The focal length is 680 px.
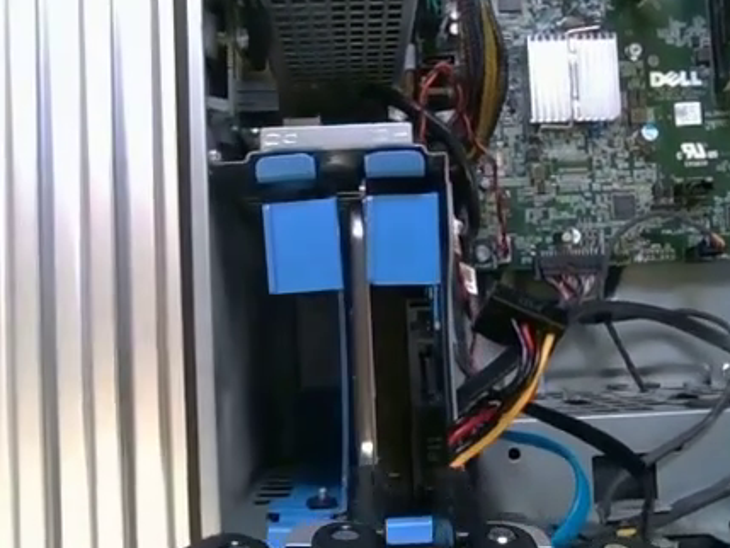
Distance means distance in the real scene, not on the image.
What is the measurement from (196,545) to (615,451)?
153 mm

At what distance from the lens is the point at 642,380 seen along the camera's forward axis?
0.339 m

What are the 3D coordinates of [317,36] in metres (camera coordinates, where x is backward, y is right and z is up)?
(-0.256, -0.018, 0.089)

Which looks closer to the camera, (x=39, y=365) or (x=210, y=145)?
(x=210, y=145)

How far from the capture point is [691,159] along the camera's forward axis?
13.38 inches

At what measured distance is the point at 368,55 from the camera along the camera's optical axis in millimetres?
275

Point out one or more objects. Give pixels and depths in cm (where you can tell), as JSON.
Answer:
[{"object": "disk", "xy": [361, 348], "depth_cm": 20.0}, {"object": "blue cable", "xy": [579, 502]}]

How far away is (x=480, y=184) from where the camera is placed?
33.0cm

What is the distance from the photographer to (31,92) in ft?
1.184

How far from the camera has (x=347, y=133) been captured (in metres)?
0.199

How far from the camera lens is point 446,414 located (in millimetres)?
196

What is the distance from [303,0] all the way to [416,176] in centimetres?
7.9

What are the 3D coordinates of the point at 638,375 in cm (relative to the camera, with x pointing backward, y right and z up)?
(-34.0, 14.0, -5.2)

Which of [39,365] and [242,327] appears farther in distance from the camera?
[39,365]

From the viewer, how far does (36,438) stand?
0.349 metres

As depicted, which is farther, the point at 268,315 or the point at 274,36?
the point at 268,315

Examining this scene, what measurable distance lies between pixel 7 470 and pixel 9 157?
0.545 feet

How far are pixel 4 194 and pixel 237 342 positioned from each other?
7.89 inches
